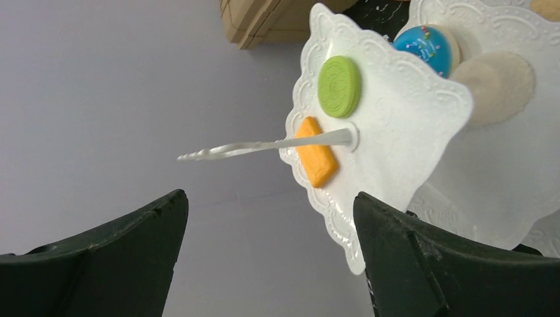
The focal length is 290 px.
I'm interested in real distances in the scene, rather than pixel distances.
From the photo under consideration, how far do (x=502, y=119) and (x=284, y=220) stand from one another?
0.452 metres

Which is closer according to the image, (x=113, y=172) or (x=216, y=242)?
(x=113, y=172)

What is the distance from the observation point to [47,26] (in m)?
0.495

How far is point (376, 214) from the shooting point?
11.6 centimetres

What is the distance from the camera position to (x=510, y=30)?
0.684 ft

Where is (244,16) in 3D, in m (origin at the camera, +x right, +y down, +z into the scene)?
(-0.054, -0.253, 0.495)

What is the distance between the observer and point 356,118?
0.199 meters

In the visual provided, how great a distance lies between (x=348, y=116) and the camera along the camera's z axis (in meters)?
0.205

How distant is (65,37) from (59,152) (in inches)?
8.23

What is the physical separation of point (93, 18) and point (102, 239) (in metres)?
0.604

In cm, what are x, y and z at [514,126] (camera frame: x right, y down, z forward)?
(18.2, -2.6, 21.4)

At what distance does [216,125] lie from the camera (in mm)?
591

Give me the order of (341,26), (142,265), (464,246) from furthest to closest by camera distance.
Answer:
1. (341,26)
2. (142,265)
3. (464,246)

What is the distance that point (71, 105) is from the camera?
49.6cm

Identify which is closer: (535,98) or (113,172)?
(535,98)

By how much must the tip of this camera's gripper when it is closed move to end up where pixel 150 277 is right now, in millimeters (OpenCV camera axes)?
(-43, 25, -46)

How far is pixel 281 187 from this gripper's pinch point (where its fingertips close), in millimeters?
473

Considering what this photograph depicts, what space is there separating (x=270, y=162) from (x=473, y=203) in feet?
1.369

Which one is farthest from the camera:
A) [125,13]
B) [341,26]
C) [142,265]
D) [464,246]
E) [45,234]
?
[125,13]

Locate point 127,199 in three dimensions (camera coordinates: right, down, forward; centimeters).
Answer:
(-26.6, 7.0, 51.3)

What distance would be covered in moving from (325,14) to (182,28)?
48.1cm

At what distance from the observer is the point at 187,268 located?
53.0cm

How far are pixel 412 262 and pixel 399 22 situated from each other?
473 mm

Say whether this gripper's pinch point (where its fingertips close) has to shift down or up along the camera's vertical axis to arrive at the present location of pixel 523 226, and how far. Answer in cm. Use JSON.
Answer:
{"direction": "down", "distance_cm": 3.1}

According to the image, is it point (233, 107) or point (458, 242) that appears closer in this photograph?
point (458, 242)

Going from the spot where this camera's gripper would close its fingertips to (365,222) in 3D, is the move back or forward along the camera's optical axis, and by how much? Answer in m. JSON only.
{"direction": "back", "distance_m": 0.020}

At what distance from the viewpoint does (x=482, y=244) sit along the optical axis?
0.079 metres
